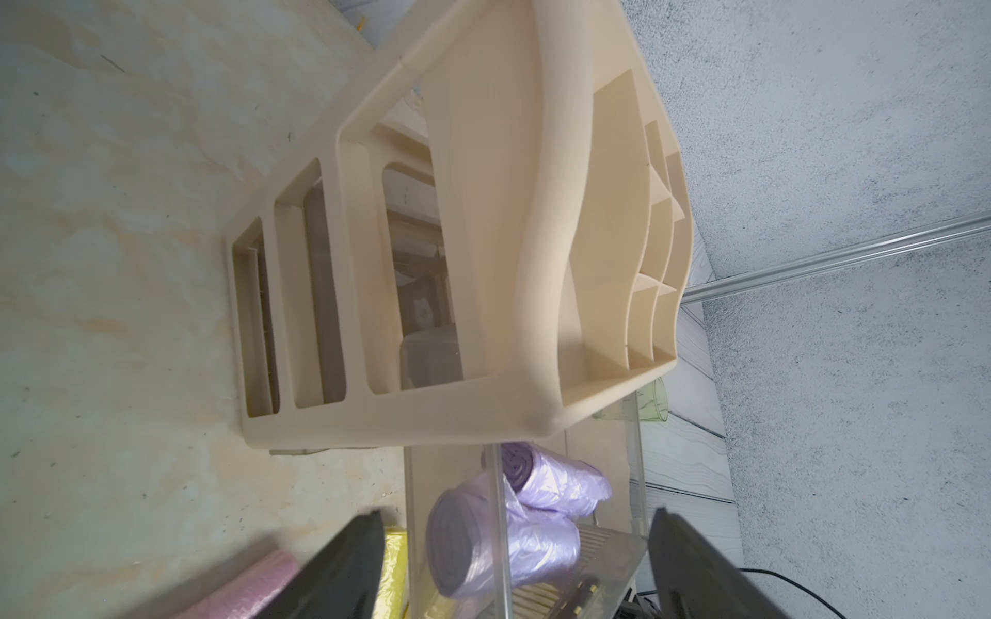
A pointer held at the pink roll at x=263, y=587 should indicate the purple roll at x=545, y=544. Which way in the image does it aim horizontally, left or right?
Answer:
Right.
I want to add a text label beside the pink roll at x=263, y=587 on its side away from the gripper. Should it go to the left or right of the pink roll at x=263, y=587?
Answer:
Left.
